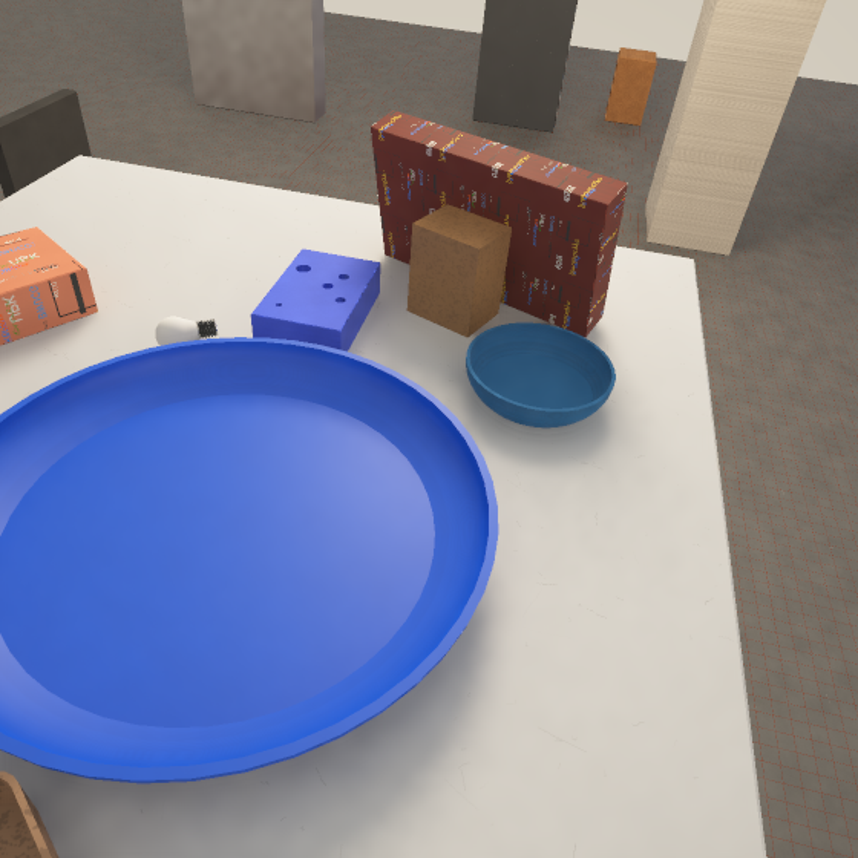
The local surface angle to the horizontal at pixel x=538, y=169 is 12 degrees.
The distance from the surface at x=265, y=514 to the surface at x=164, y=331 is 157 millimetres.
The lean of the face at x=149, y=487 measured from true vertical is 90 degrees.
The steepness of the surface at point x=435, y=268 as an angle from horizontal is 90 degrees.
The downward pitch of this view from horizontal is 41 degrees.
